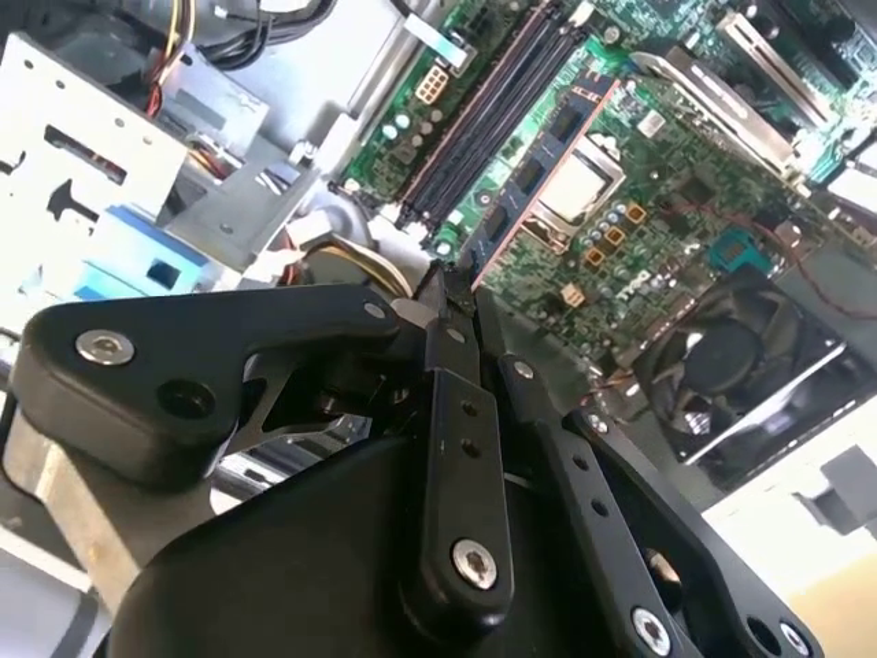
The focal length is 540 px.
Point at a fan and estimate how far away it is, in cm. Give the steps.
Pixel: (747, 357)
Endpoints: (674, 455), (814, 318)
Size in pixels = sqrt((814 - 674)^2 + (455 - 318)^2) = 196 px
Real size ≈ 9.4 cm
Distance from the camera = focal length * real size / size in pixels = 540 * 9.4 / 196 = 25.9 cm
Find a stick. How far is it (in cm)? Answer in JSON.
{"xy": [547, 159], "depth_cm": 16.1}
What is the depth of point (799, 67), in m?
0.298
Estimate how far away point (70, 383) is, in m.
0.063
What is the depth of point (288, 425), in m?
0.102
